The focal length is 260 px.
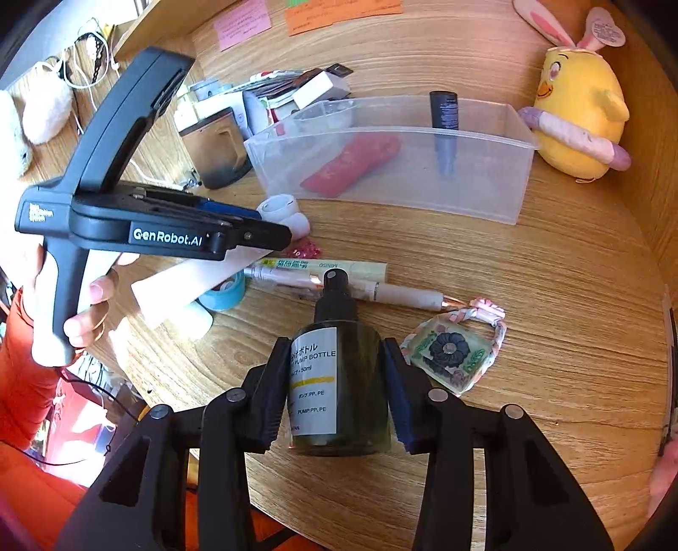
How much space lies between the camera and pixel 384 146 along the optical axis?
17.8 centimetres

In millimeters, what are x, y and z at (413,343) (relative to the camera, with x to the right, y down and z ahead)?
(41, 32, 126)

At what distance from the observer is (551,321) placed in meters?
0.117

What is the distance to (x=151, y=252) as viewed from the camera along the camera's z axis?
0.095 meters

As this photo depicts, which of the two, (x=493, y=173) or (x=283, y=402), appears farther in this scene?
(x=493, y=173)

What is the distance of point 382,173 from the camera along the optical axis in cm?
20.2

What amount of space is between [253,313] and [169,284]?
0.207 ft

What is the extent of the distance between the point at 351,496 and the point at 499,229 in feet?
0.679

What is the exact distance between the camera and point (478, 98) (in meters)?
0.287

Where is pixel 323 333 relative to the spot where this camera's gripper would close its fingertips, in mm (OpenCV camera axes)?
(-5, -17, -32)

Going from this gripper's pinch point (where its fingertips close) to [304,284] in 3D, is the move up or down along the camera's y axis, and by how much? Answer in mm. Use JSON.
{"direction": "up", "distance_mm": 34}

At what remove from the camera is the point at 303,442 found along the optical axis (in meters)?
0.077

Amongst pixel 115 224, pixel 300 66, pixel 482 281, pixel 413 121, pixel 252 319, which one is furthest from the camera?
pixel 300 66

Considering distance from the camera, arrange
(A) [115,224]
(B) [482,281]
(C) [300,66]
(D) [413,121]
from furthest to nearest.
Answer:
(C) [300,66]
(D) [413,121]
(B) [482,281]
(A) [115,224]

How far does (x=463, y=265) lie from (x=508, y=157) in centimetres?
8.5

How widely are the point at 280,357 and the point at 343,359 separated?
25mm

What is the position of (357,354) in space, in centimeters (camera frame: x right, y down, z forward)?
(0.9, 2.7, 9.4)

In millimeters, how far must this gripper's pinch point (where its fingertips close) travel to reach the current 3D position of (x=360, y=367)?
40

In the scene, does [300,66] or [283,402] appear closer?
[283,402]

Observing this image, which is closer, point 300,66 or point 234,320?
point 234,320

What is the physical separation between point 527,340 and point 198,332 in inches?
8.60

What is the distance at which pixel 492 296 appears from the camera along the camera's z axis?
0.141 metres

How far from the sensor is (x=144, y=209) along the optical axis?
88 millimetres

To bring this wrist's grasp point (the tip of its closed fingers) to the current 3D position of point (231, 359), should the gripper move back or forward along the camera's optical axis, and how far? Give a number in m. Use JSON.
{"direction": "forward", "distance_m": 0.025}

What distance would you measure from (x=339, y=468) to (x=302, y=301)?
10.8 cm

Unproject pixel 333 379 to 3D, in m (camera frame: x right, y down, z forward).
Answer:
(0.000, 0.034, 0.086)

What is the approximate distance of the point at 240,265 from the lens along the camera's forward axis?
0.167m
